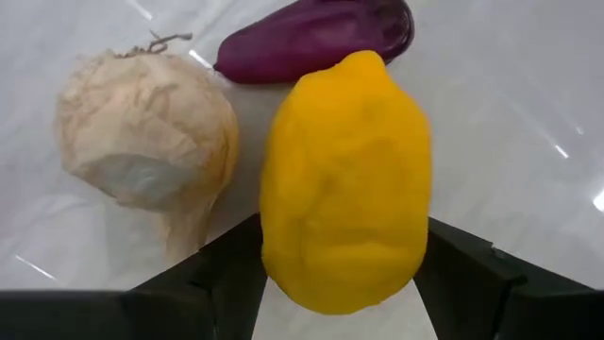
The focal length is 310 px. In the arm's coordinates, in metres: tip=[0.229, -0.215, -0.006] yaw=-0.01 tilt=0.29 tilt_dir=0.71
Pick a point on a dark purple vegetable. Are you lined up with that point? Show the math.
Dark purple vegetable: pixel (322, 42)
Where the gripper would land: (332, 226)
Gap right in the image ~ -0.010 m
Gap up in the image ~ 0.057 m
Image right, in the arm's axes = (cos(yaw), sin(yaw)) = (cos(-0.01), sin(-0.01)) = (1.000, -0.010)
Image up, in the arm's axes = (-sin(yaw), cos(yaw)) = (0.010, 1.000)
Move = gap right * image right + gap up * image up = -0.010 * (1.000, -0.010) + 0.057 * (0.010, 1.000) = (-0.009, 0.057) m
New position = tip + move = (0.229, -0.215) + (-0.009, 0.057) = (0.220, -0.158) m
Length of the move = sqrt((-0.009)**2 + 0.057**2) = 0.058 m
Lined up (within 0.02 m)? 0.058 >= 0.02, so no
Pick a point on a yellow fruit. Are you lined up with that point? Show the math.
Yellow fruit: pixel (344, 178)
Where the gripper would land: (332, 226)
Gap right in the image ~ -0.010 m (as if seen from straight overhead; perspective puts the point's pixel right of the landing spot)
Gap up in the image ~ 0.024 m
Image right, in the arm's axes = (cos(yaw), sin(yaw)) = (cos(-0.01), sin(-0.01)) = (1.000, -0.010)
Image up, in the arm's axes = (-sin(yaw), cos(yaw)) = (0.010, 1.000)
Move = gap right * image right + gap up * image up = -0.010 * (1.000, -0.010) + 0.024 * (0.010, 1.000) = (-0.010, 0.024) m
New position = tip + move = (0.229, -0.215) + (-0.010, 0.024) = (0.219, -0.191) m
Length of the move = sqrt((-0.010)**2 + 0.024**2) = 0.026 m
Lined up (within 0.02 m)? 0.026 >= 0.02, so no
